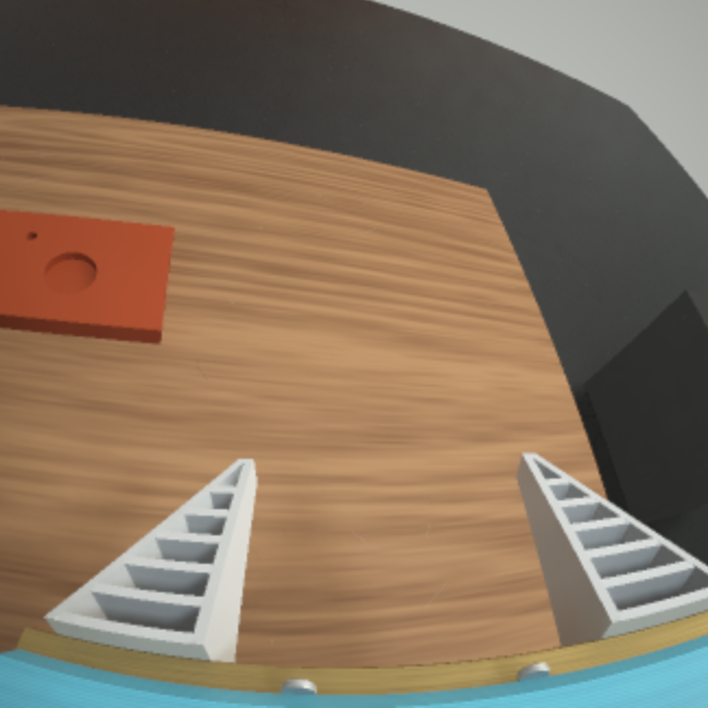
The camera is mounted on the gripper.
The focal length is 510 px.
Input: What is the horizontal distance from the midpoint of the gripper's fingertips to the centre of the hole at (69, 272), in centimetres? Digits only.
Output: 19.6
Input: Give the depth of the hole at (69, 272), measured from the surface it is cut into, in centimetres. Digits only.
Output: 0.6
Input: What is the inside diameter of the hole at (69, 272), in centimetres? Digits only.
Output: 3.2
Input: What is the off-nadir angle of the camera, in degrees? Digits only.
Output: 40
